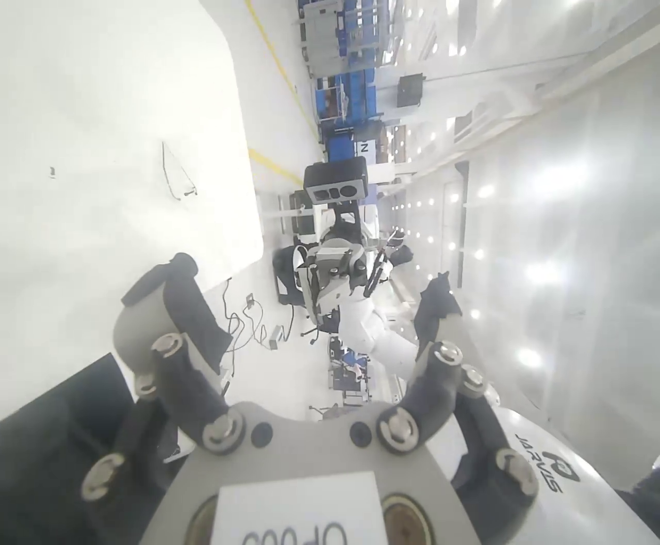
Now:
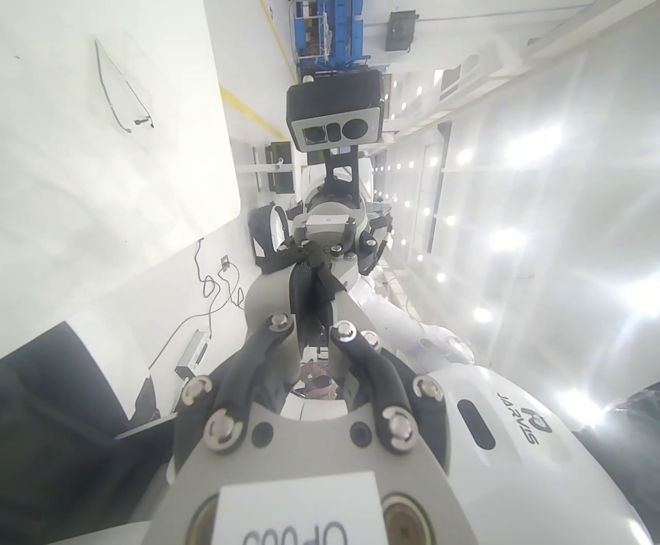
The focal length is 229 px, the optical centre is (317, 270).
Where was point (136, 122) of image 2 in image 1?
[185, 193]
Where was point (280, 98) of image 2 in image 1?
[303, 155]
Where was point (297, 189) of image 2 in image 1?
[317, 230]
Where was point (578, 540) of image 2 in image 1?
out of view
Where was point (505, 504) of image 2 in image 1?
out of view
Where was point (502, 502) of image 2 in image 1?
out of view
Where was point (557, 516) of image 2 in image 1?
out of view
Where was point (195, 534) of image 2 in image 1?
on the gripper
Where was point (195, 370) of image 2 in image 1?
hidden
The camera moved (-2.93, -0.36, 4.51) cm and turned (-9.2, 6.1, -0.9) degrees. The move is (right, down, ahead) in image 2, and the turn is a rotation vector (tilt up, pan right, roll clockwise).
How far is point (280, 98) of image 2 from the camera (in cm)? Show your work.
Match in image 1: (303, 155)
Lens distortion: small
With the camera's turn undone = (303, 155) rotated by (9.2, -6.1, 0.9) degrees = (278, 102)
Shift in y = 102 - 98 = 4 px, too small to triangulate
Depth by eye ≈ 364.8 cm
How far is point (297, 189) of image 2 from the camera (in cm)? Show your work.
Match in image 1: (317, 230)
Lens distortion: small
With the camera's turn undone = (317, 230) rotated by (9.2, -6.1, 0.9) degrees = (293, 190)
Shift in x = 293 - 297 = -4 px, too small to triangulate
Depth by eye ≈ 210.8 cm
